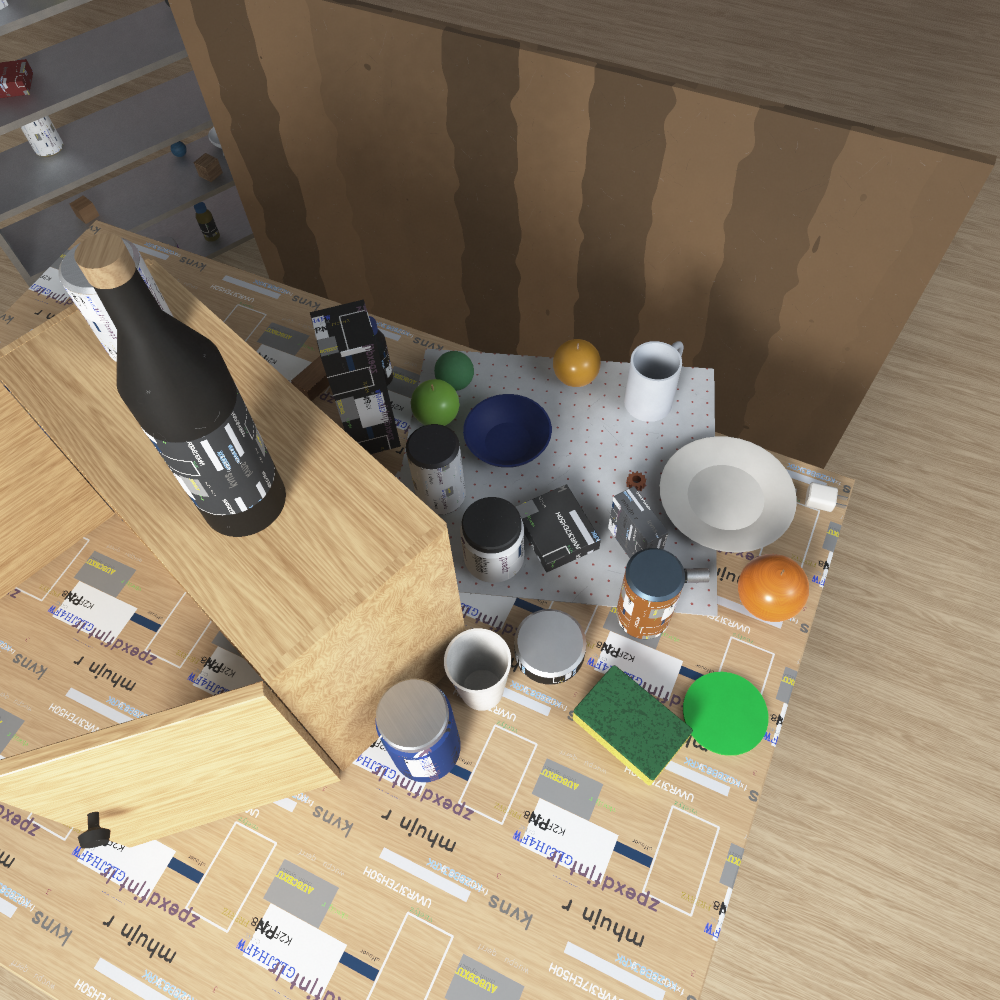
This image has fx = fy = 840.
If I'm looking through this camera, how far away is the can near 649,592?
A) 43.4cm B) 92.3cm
B)
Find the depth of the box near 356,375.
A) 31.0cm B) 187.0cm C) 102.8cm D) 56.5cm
C)
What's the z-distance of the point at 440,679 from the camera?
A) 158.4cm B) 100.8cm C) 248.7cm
B)
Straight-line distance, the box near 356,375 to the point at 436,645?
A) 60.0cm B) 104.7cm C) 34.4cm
C)
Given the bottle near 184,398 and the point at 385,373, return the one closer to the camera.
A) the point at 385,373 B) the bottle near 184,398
B)
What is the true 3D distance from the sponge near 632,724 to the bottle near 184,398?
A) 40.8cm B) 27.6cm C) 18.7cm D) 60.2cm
D)
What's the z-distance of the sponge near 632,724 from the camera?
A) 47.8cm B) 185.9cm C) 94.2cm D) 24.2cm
C)
